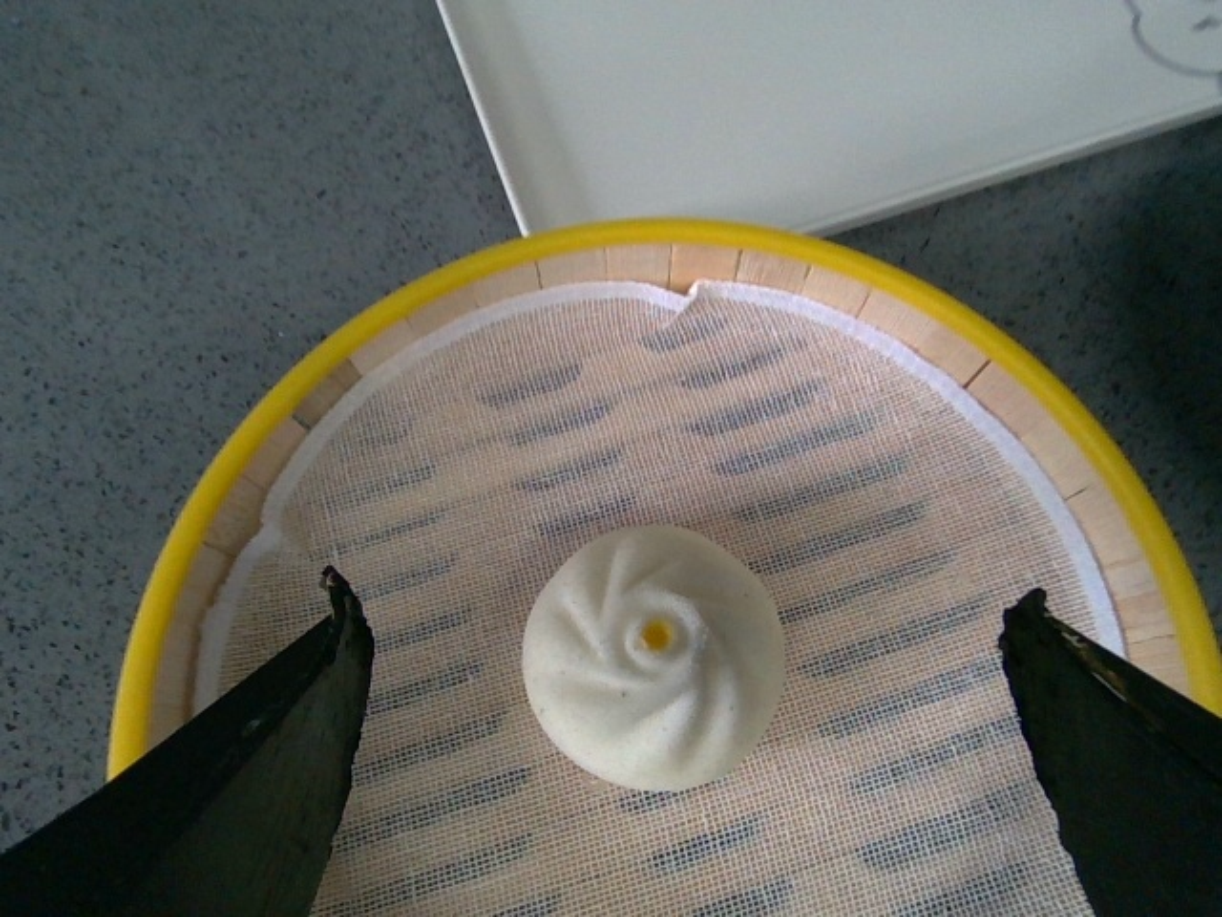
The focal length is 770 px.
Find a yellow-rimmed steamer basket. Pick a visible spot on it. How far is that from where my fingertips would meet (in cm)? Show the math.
Where the fingertips would meet: pixel (676, 630), depth ≈ 10.2 cm
Yellow-rimmed steamer basket: pixel (736, 402), depth ≈ 20.6 cm
Forward = object depth − fingertip depth = 20.6 − 10.2 = 10.4 cm
Right of the fingertips ≈ 2.5 cm
Down from the fingertips ≈ -4.0 cm
Straight-line distance = √(forward² + right² + down²) = √(10.4² + 2.5² + (-4.0)²) = 11.4 cm
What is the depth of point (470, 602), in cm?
18.7
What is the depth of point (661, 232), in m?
0.186
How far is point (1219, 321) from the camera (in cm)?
24.4
